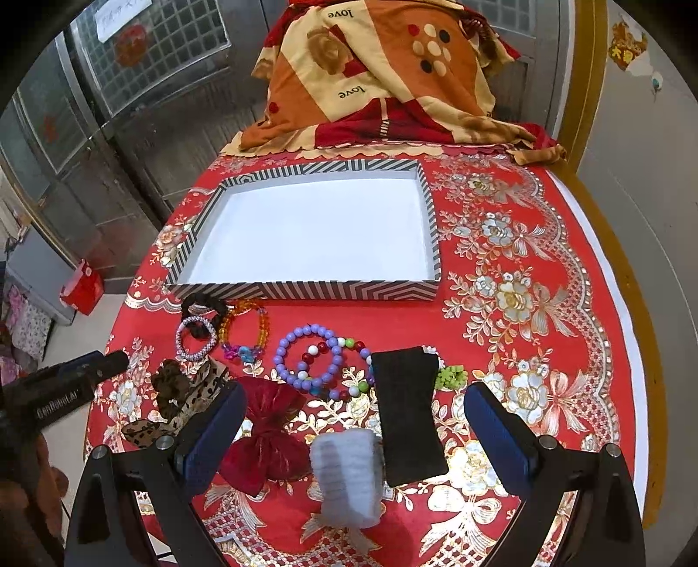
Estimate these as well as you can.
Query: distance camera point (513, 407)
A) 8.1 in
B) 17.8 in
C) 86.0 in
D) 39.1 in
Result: A)
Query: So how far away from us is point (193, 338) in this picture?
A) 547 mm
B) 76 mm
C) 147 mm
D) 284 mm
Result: D)
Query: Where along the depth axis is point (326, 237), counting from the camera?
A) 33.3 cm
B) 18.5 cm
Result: A)
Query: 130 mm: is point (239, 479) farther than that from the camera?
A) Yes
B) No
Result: A)
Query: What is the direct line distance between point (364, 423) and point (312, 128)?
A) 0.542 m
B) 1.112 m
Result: A)
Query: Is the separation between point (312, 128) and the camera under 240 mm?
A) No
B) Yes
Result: A)
